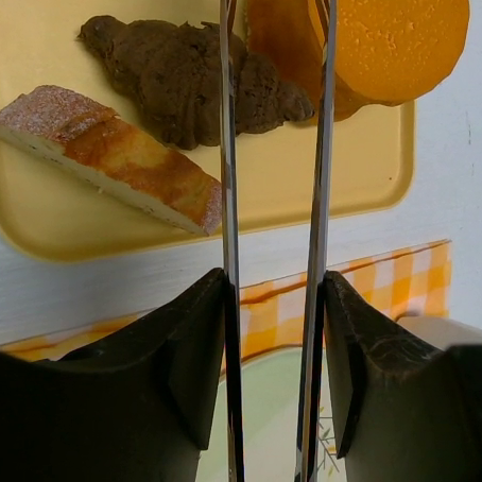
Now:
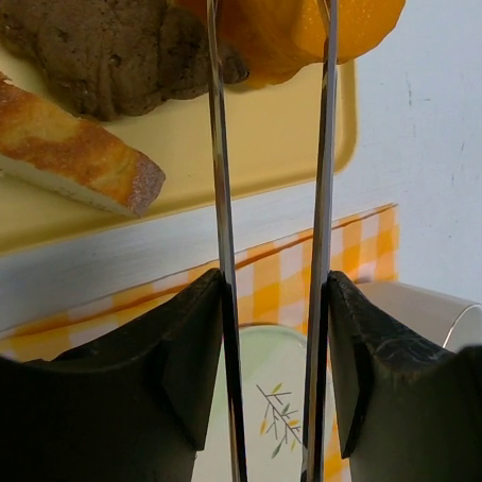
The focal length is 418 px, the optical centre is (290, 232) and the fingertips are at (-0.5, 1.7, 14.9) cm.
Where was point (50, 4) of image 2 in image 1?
[152, 52]
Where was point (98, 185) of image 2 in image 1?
[178, 205]
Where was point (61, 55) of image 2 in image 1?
[157, 94]
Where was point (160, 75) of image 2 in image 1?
[237, 113]
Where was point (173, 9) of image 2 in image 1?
[252, 55]
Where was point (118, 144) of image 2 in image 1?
[197, 171]
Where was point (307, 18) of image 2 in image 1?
[363, 65]
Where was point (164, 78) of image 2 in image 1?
[240, 115]
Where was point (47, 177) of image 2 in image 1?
[137, 196]
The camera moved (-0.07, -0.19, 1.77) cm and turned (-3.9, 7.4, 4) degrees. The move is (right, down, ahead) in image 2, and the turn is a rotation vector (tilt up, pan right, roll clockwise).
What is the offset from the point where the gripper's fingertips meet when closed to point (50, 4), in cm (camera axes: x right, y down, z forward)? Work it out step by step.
In image 1: (152, 52)
Lens distortion: too large to triangulate
Depth ≈ 17.3 cm
Right of the camera ≈ -10.1 cm
Down from the camera ≈ -9.6 cm
From the fingertips = (right, down, depth) - fingertips = (-10.1, -9.6, 17.3) - (-0.5, 1.7, 14.9) = (-9.6, -11.3, 2.4) cm
If I closed now, would that point be between the fingertips? no
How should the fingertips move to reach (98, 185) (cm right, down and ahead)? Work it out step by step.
In image 1: (178, 205)
Lens distortion: small, but there's too little parallax to triangulate reliably
Depth ≈ 15.9 cm
Right of the camera = (x - centre x) · depth / focal length = (98 - 290) · 15.9 / 418 = -7.3 cm
Down from the camera = (y - centre y) · depth / focal length = (185 - 232) · 15.9 / 418 = -1.8 cm
From the fingertips = (right, down, depth) - fingertips = (-7.3, -1.8, 15.9) - (-0.5, 1.7, 14.9) = (-6.8, -3.5, 1.0) cm
If I closed now, would that point be between the fingertips? no
